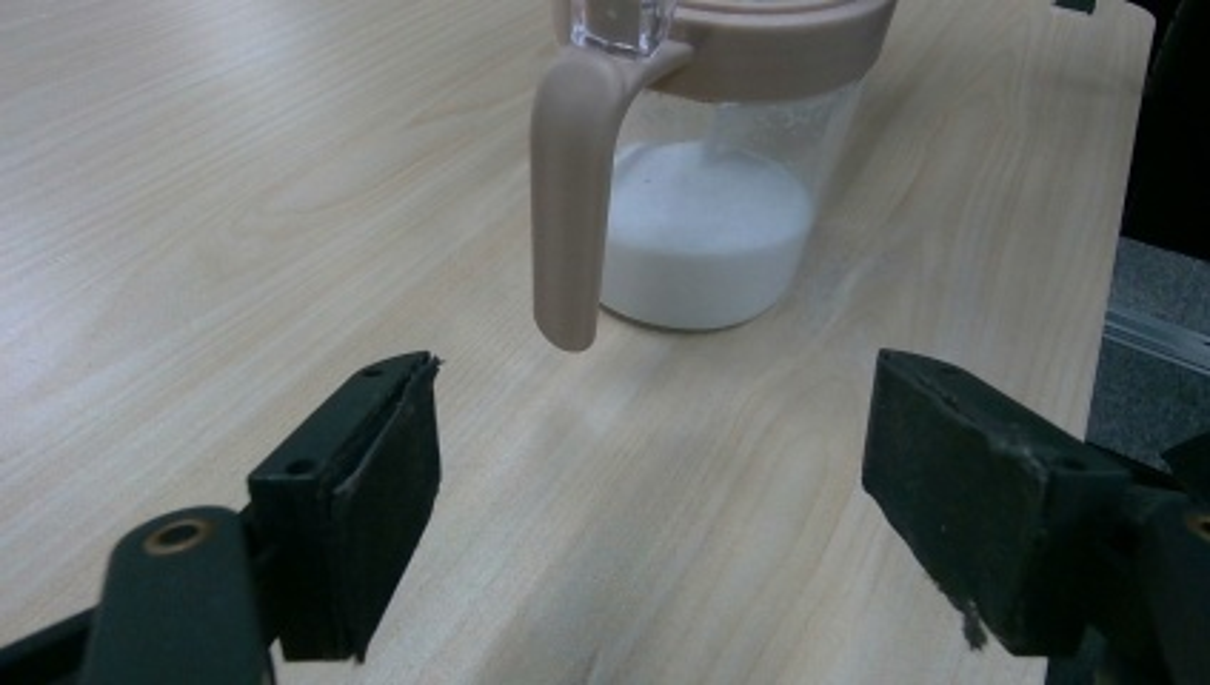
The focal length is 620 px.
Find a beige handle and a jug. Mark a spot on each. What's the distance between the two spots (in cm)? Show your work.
Beige handle: at (595, 81), depth: about 11.3 cm
Jug: at (677, 181), depth: about 15.3 cm
Offset in the image plane: about 2.1 cm
Depth offset = 15.3 - 11.3 = 4.0 cm
Straight-line distance = sqrt(offset in the image plane^2 + depth offset^2) = sqrt(2.1^2 + 4.0^2) = 4.5 cm
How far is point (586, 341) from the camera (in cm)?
15.2
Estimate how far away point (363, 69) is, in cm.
29.1
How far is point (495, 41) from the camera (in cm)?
31.6
